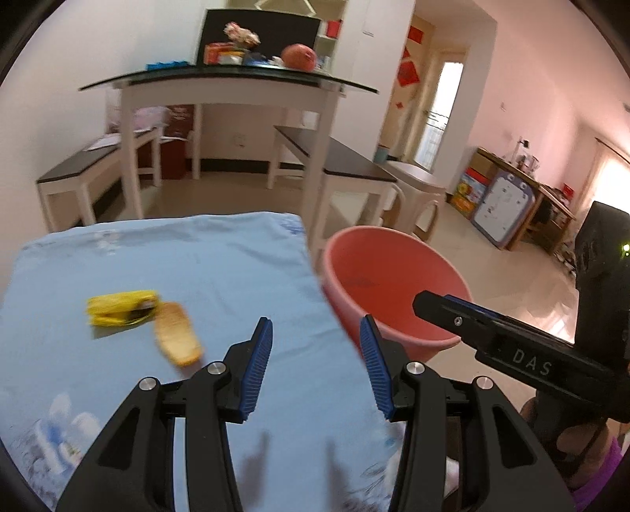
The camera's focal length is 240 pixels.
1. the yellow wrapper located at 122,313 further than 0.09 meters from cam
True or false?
true
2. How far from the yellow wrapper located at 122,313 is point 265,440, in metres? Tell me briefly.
The distance from point 265,440 to the yellow wrapper located at 122,313 is 0.19 meters.
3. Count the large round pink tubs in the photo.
There is one large pink tub.
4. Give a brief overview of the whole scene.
A black gripper reaches over a cloth-covered surface holding a yellow packet and a tan oval item, with an open tub beside it. Behind are a dining table with benches, and a bright room with a tiled floor and a wooden desk. Another black arm-like device and part of a person's hand are at the right edge.
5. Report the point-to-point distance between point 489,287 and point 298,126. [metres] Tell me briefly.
Taking depth into account, point 489,287 and point 298,126 are 1.74 meters apart.
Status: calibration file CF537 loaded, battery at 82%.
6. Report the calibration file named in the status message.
The calibration file is CF537.
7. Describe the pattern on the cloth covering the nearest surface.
The cloth is light blue with a floral print in white and darker blue.
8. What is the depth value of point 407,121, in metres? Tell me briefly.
The distance from the camera to point 407,121 is 2.84 meters.
